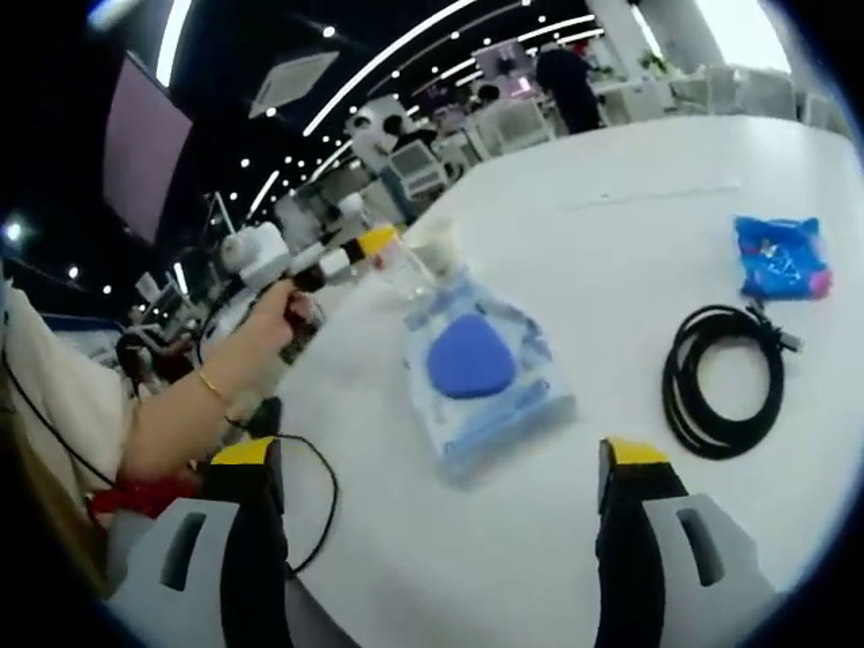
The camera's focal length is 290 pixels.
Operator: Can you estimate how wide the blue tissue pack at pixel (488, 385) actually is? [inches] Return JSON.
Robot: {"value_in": 5.0}
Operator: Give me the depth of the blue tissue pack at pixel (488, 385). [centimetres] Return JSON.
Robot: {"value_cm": 22.2}
